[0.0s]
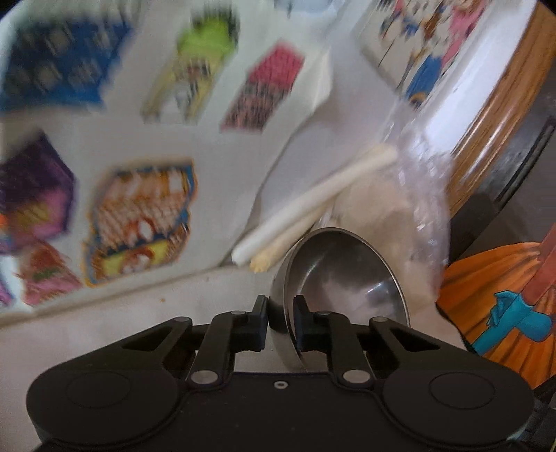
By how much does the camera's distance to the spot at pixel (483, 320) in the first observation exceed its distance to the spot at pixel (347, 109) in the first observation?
about 34.2 cm
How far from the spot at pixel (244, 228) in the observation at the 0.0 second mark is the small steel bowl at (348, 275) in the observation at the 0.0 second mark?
about 10.5 cm
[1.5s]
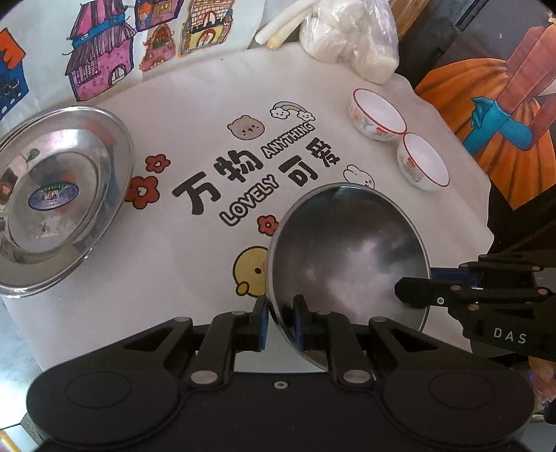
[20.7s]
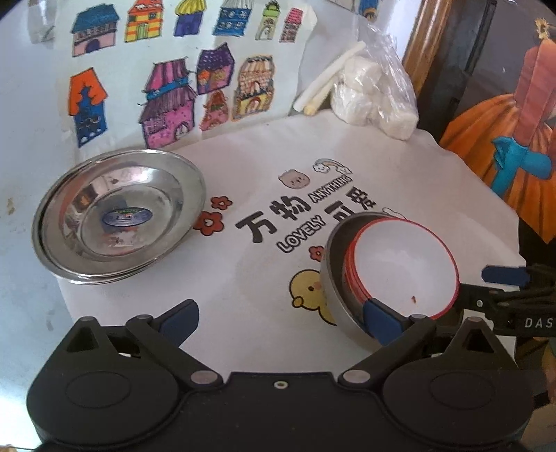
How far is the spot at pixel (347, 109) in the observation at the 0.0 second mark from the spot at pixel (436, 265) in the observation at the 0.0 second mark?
about 20.9 cm
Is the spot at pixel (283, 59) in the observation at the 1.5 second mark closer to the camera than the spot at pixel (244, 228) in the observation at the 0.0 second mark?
no
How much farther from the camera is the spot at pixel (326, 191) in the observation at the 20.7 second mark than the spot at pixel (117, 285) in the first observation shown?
13.8 cm
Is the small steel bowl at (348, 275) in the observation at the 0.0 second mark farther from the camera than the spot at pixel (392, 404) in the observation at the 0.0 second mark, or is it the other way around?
the small steel bowl at (348, 275) in the observation at the 0.0 second mark
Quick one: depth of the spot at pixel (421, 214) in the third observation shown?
about 32.6 cm
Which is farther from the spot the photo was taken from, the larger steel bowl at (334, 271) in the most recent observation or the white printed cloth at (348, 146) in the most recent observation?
the white printed cloth
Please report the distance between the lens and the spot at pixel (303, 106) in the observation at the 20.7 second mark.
about 43.8 cm
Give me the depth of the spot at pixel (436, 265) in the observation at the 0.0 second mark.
about 27.6 cm
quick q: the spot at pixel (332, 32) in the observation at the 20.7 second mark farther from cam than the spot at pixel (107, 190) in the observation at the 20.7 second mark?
yes
